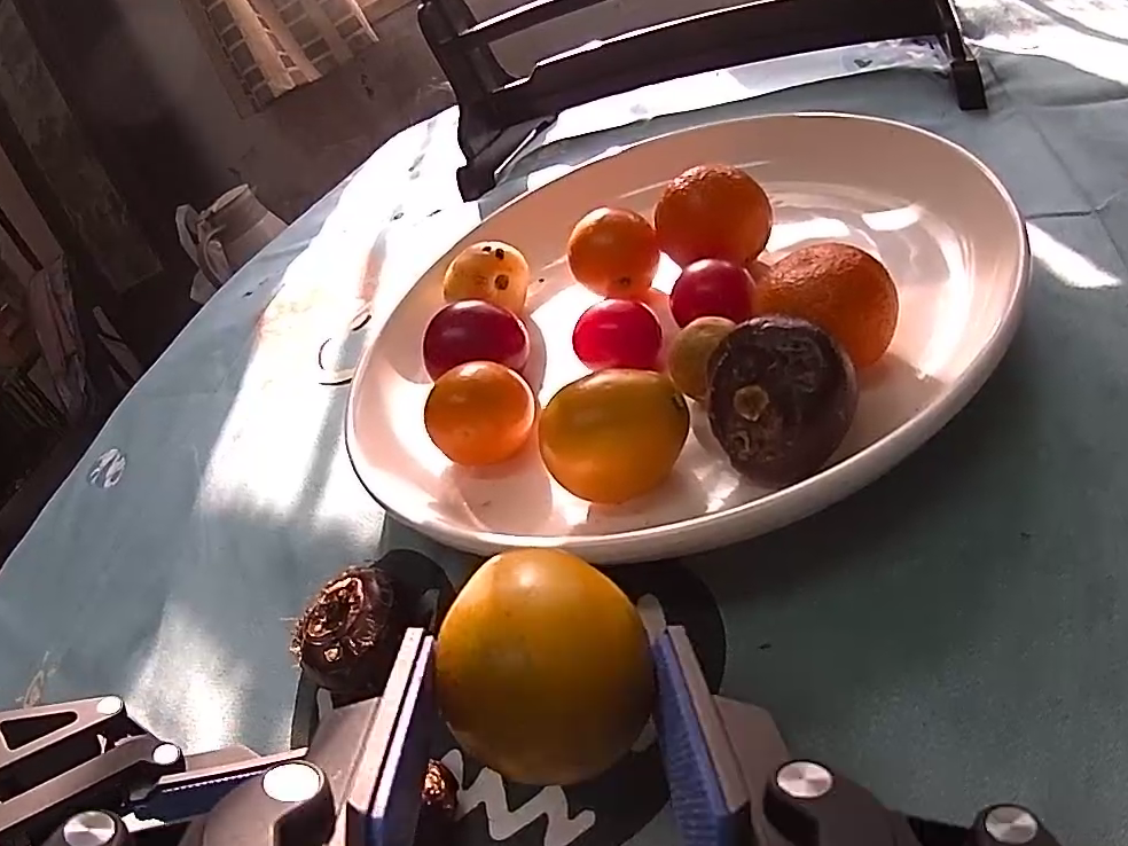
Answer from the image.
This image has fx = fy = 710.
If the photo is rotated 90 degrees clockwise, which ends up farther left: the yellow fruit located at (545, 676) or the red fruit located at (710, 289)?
the yellow fruit
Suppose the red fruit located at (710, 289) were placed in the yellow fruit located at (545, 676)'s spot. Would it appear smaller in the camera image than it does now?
no
